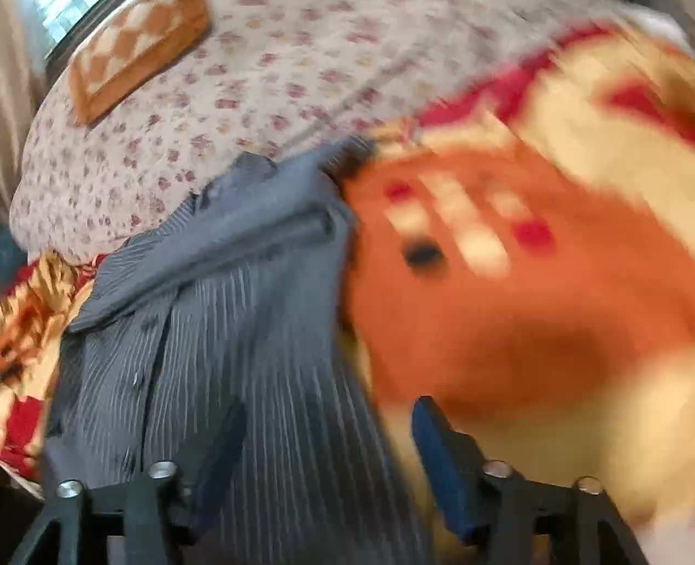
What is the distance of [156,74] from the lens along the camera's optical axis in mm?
511

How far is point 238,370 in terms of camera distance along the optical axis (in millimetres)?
200

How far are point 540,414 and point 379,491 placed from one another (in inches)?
3.24

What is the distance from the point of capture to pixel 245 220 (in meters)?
0.293

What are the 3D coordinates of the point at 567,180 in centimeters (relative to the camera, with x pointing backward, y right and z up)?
(-22.3, 17.8, 8.7)

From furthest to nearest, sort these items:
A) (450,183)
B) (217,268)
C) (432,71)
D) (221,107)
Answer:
(221,107)
(432,71)
(217,268)
(450,183)

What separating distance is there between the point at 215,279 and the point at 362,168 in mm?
192

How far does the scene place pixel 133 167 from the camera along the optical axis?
22.79 inches

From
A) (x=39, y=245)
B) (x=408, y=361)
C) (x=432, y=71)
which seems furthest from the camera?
(x=39, y=245)

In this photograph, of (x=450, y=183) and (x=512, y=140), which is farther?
(x=512, y=140)

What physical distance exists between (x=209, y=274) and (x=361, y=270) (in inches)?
5.93

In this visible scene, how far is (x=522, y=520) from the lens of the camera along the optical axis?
52mm

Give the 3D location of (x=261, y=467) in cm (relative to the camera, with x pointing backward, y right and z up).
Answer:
(-15.3, -4.4, -9.6)

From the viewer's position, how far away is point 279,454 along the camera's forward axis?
15.5 cm

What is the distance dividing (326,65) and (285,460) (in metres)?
0.558

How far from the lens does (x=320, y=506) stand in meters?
0.131

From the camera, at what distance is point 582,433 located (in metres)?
0.113

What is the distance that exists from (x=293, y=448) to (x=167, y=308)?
19.5 centimetres

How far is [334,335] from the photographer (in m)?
0.192

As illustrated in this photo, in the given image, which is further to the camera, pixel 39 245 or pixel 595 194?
pixel 39 245

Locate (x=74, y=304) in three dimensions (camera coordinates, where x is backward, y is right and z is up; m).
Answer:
(-0.479, -0.509, -0.027)

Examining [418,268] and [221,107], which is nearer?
[418,268]

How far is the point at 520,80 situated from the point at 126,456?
1.746 ft
